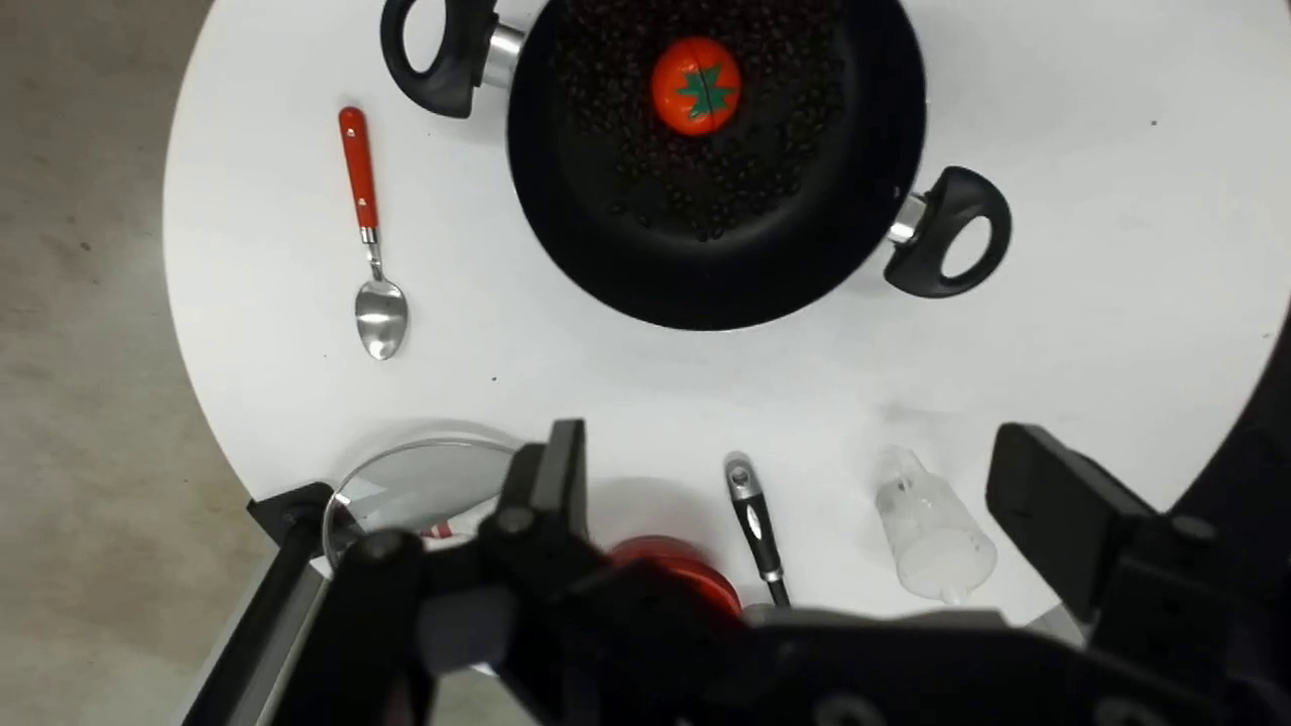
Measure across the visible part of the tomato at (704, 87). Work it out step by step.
Physical size ≈ 5.7 cm
Edge pixels: (651, 87), (741, 87)
Size in pixels = 741 − 651 = 90 px
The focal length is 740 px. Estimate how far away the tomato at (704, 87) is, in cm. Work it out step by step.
Depth = focal length × physical size ÷ size in pixels = 740 × 5.7 ÷ 90 = 46.9 cm
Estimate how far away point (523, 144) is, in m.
0.46
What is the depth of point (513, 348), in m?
0.61
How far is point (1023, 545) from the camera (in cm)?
14.8
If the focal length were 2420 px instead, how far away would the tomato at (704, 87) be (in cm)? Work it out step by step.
Depth = focal length × physical size ÷ size in pixels = 2420 × 5.7 ÷ 90 = 153.3 cm
